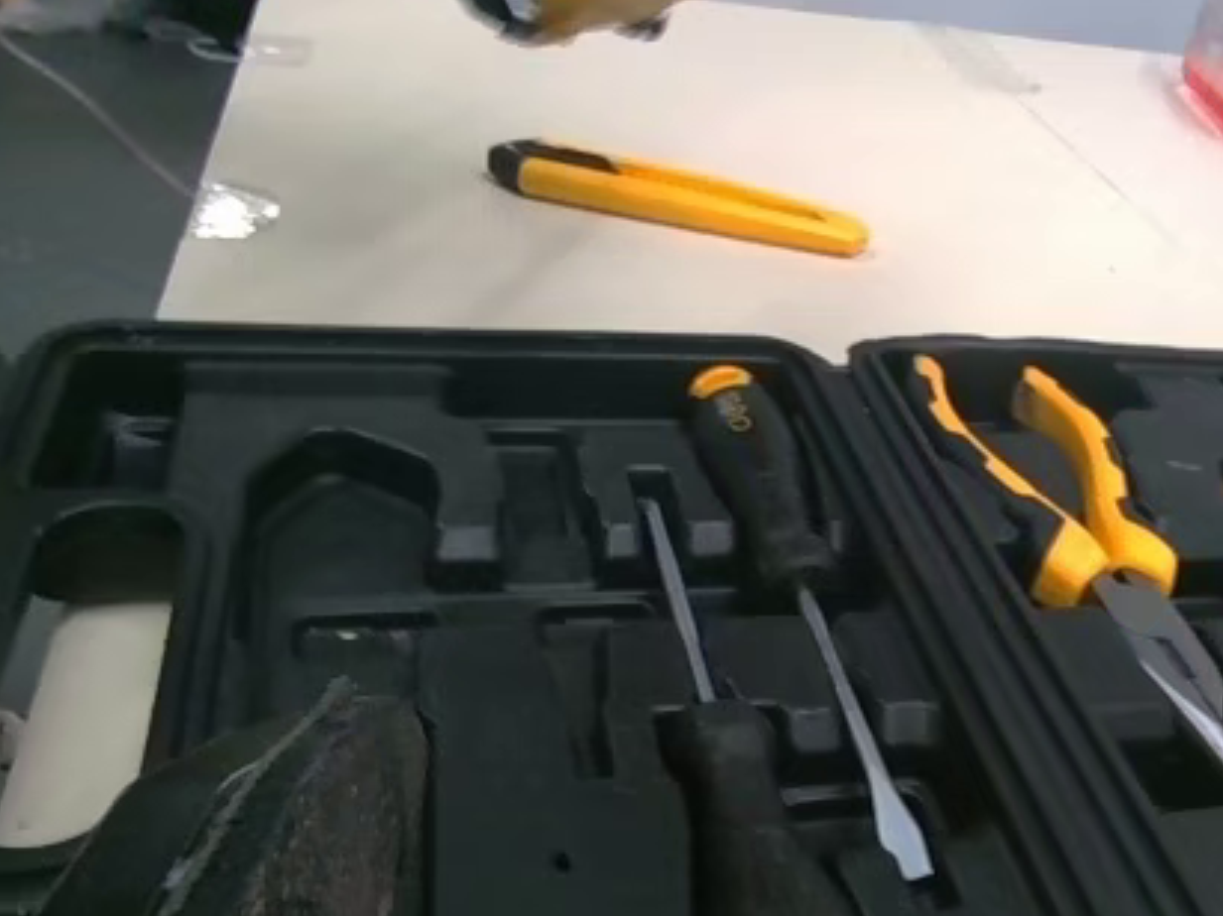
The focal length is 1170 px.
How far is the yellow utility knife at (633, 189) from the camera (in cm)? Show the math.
Physical span ≈ 14.5 cm
Endpoints: (488, 160), (867, 236)
Apparent span = √((867 - 488)² + (236 - 160)²) = 387 px
Depth = focal length · physical span / apparent span = 1170 · 14.5 / 387 = 43.8 cm
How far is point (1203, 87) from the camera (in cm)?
66.6
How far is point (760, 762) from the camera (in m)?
0.21
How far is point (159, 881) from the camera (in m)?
0.06
